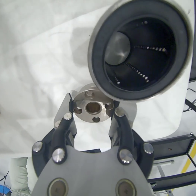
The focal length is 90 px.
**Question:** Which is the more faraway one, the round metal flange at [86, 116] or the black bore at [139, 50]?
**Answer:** the round metal flange

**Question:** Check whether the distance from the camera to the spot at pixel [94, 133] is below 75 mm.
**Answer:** no

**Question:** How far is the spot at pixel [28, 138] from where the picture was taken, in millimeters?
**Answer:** 201 mm

